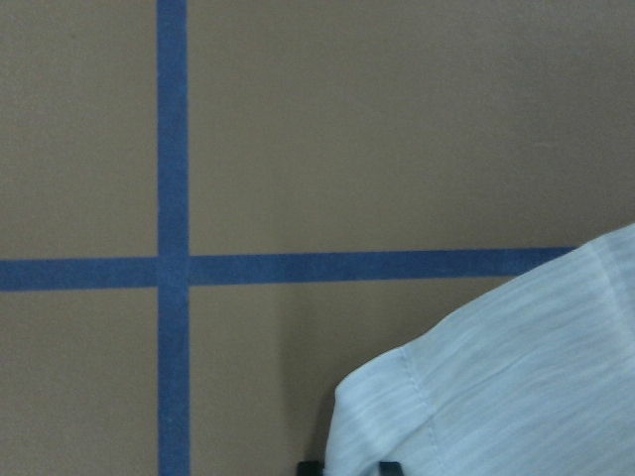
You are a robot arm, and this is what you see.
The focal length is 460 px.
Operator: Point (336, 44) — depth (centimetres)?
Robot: 16.4 cm
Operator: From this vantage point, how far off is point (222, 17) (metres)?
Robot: 0.159 m
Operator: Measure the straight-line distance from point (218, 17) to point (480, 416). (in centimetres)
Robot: 16.4 cm
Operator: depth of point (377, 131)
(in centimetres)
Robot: 16.4 cm
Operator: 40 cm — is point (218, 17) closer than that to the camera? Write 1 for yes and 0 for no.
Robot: 1
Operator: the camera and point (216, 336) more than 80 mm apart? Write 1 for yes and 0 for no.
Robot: 1
